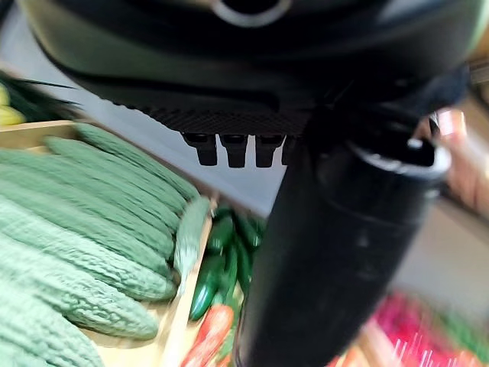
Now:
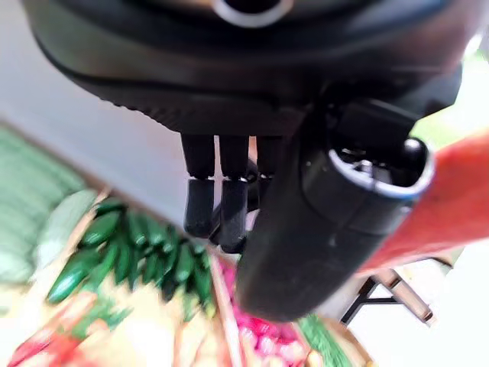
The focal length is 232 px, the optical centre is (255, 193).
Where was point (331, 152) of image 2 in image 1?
moved
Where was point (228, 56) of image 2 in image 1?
on the gripper
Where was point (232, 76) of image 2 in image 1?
on the gripper
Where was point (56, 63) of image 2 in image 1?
on the gripper
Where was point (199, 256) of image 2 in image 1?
hidden
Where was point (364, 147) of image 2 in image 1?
on the gripper
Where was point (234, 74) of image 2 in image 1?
on the gripper
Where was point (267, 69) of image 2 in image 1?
on the gripper
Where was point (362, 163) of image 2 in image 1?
moved
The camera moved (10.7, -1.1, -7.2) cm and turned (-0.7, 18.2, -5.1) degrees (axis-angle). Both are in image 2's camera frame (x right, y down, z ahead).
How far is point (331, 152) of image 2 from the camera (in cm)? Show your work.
In image 1: it moved, so can't triangulate
Depth ≈ 4.7 cm
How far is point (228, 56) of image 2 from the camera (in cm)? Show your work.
In image 1: it moves with the camera, so can't triangulate
Depth ≈ 4.4 cm
